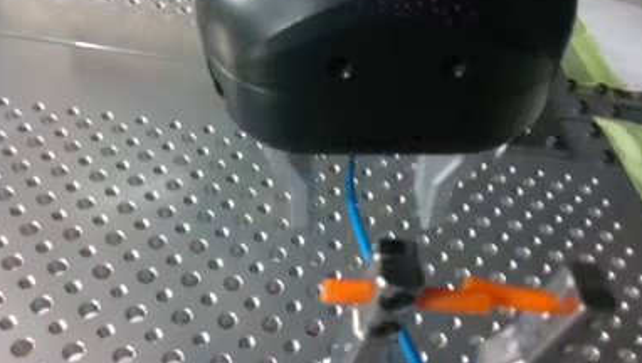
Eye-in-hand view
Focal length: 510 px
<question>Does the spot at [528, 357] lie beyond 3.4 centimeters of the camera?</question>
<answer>Yes</answer>
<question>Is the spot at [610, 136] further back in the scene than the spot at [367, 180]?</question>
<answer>Yes</answer>
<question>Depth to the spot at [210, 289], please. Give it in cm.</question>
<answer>24.3 centimeters</answer>
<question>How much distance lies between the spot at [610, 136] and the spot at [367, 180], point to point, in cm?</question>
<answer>20.8 centimeters</answer>
